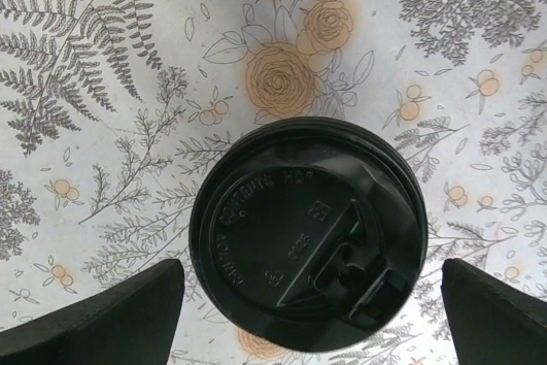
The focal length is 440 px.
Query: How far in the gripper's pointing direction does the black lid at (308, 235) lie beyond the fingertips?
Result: 1.0 cm
